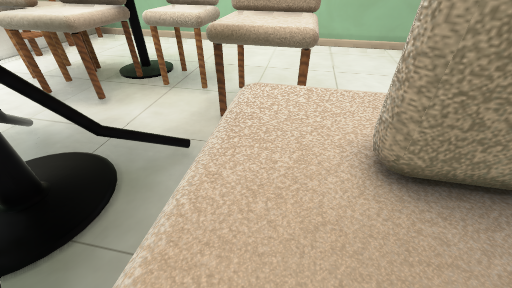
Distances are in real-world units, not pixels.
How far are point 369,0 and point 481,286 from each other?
3.013m

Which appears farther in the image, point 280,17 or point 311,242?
point 280,17

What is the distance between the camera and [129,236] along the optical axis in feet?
2.454

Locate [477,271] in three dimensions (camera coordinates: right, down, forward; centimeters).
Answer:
(16.9, 9.8, 17.7)

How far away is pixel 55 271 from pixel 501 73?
3.233 feet

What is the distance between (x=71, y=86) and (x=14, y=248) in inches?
56.18

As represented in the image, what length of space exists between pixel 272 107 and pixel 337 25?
2774 mm

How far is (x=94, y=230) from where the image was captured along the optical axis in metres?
0.764

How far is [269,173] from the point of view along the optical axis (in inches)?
10.32

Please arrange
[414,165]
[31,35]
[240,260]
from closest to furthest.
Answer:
[240,260], [414,165], [31,35]

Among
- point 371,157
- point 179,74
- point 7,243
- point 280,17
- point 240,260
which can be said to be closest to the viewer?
point 240,260

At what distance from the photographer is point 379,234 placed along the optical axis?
0.661 feet

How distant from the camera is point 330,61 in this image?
2.245 meters

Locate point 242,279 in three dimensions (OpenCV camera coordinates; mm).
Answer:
(-10, 100, 171)

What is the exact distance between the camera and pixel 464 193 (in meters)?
0.240

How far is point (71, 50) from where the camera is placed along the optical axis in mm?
2503

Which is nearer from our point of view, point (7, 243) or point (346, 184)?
point (346, 184)

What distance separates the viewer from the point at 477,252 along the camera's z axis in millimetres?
189

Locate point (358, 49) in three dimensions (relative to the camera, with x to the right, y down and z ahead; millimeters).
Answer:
(1154, -1064, 2605)

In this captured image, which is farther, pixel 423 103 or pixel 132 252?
pixel 132 252

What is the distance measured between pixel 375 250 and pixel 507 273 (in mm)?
95

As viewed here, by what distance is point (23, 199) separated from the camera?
785 mm

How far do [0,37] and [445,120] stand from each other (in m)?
3.378
